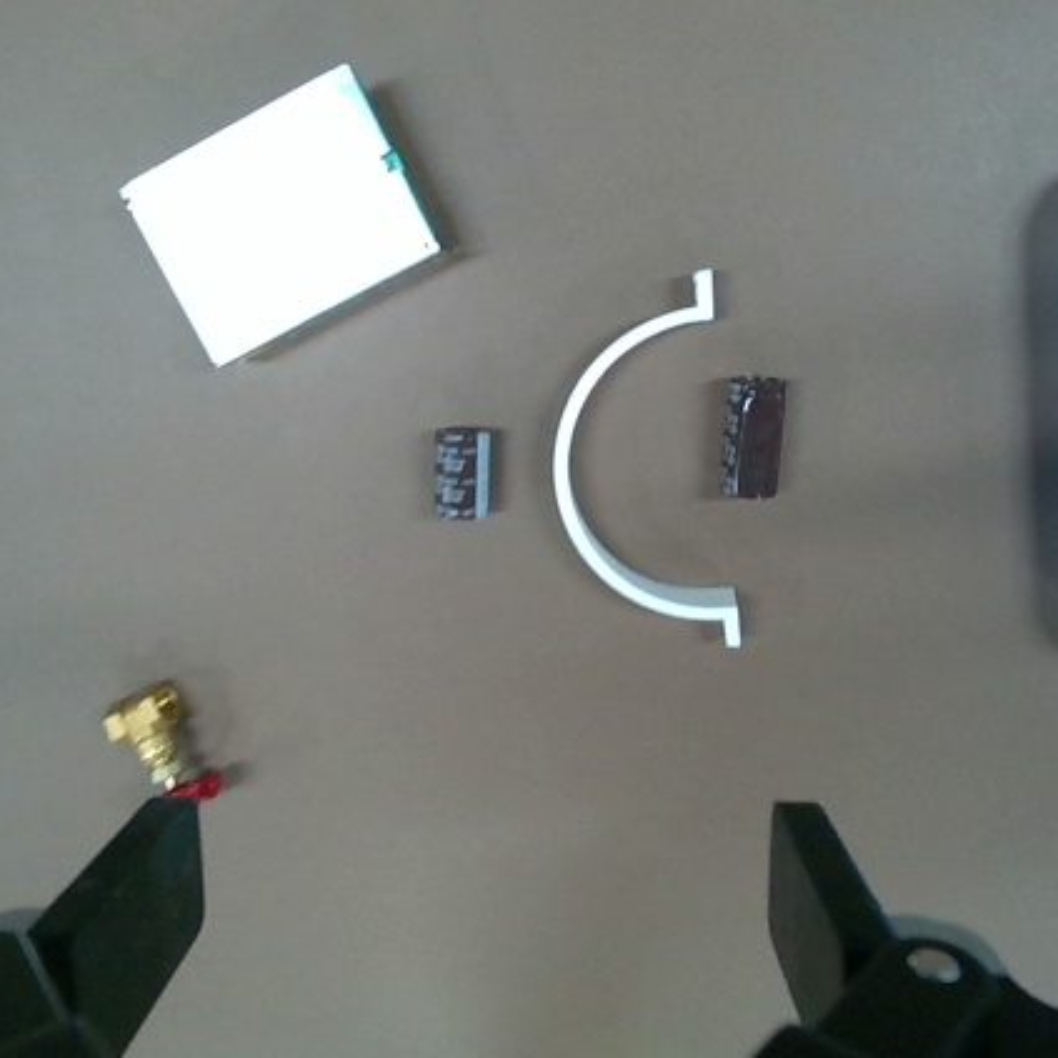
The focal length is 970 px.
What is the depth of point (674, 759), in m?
0.565
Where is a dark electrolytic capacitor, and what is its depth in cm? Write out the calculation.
Position in the image: (756, 401)
Opposite edges: (748, 498), (757, 379)
Size in pixels = sqrt((757 - 748)^2 + (498 - 379)^2) = 119 px
Real size: about 6.2 cm
Depth = focal length * real size / size in pixels = 970 * 6.2 / 119 = 50.5 cm
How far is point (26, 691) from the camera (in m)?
0.577
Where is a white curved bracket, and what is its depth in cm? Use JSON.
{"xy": [714, 604], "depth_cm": 52.5}
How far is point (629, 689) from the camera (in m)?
0.557
